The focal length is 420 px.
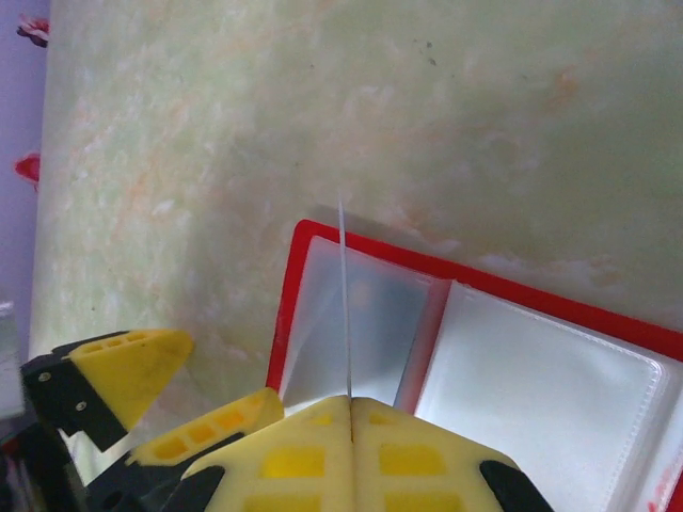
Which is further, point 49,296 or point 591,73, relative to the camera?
point 49,296

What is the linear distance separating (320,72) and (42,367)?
0.20 m

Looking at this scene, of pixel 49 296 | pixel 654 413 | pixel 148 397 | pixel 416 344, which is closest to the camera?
pixel 654 413

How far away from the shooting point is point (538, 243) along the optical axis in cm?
13.3

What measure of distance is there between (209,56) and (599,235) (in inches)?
9.49

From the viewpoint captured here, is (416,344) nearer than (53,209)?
Yes

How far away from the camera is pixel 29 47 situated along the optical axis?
529 millimetres

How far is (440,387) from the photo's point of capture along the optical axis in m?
0.15

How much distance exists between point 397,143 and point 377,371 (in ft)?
0.30

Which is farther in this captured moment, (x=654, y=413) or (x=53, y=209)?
(x=53, y=209)

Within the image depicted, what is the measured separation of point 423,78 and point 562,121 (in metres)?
0.06

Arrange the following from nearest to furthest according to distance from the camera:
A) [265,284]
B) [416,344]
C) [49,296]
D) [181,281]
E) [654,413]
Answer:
[654,413]
[416,344]
[265,284]
[181,281]
[49,296]

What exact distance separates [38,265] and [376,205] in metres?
0.47

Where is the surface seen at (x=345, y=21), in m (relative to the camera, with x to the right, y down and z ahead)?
(0.000, -0.107, 0.188)

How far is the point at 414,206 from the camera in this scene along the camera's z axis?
0.16 meters

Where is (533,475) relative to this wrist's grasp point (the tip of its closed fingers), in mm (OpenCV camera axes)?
(56, 31, 33)

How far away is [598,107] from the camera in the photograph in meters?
0.12

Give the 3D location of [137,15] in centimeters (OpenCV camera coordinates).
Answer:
(-16.4, -19.1, 32.5)

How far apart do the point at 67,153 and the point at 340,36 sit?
0.36 metres

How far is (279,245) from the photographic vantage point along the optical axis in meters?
0.21

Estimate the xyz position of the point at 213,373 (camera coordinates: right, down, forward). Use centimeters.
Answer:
(-7.7, 6.9, 24.4)

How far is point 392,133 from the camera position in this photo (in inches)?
6.69

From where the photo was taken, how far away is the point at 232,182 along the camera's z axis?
0.24 m

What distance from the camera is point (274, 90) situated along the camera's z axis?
0.22m

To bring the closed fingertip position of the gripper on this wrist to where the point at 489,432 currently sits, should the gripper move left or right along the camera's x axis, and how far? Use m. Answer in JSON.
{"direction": "right", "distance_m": 0.046}

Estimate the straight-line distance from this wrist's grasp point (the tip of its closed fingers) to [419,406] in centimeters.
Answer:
6.7

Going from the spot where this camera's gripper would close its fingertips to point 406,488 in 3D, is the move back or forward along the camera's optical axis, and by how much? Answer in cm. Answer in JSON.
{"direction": "back", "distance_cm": 3.4}
